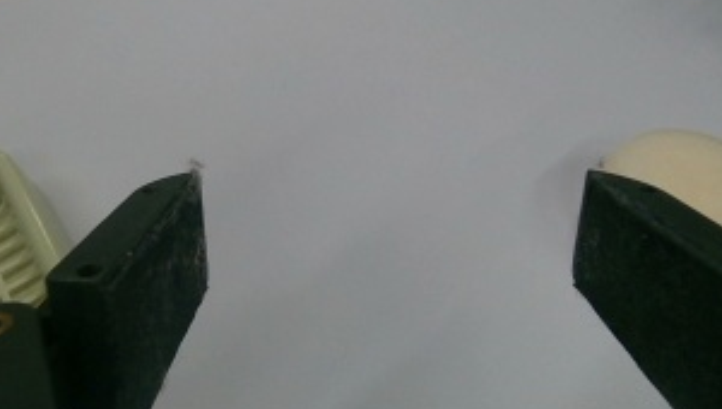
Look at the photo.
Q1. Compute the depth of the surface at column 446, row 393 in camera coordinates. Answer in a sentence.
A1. From the viewpoint of this photo, the surface at column 446, row 393 is 191 millimetres away.

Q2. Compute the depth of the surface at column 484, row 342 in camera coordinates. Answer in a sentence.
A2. From the viewpoint of this photo, the surface at column 484, row 342 is 202 millimetres away.

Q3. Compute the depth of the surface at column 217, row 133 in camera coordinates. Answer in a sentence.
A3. From the viewpoint of this photo, the surface at column 217, row 133 is 261 millimetres away.

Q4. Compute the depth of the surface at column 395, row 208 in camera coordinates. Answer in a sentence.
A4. From the viewpoint of this photo, the surface at column 395, row 208 is 237 millimetres away.

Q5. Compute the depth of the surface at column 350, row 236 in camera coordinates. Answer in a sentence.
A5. From the viewpoint of this photo, the surface at column 350, row 236 is 228 millimetres away.

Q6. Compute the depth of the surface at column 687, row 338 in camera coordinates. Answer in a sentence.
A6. From the viewpoint of this photo, the surface at column 687, row 338 is 76 millimetres away.

